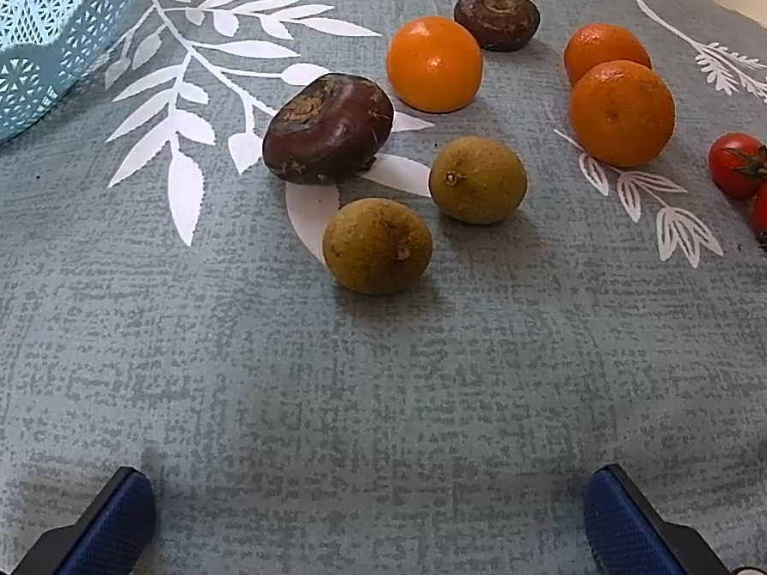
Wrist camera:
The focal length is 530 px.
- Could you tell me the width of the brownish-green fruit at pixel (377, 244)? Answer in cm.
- About 2.8 centimetres, judging by the image.
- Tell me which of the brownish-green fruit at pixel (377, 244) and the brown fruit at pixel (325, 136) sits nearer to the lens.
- That's the brownish-green fruit.
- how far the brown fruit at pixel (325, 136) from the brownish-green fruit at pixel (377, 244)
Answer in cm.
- Just about 4.7 centimetres.
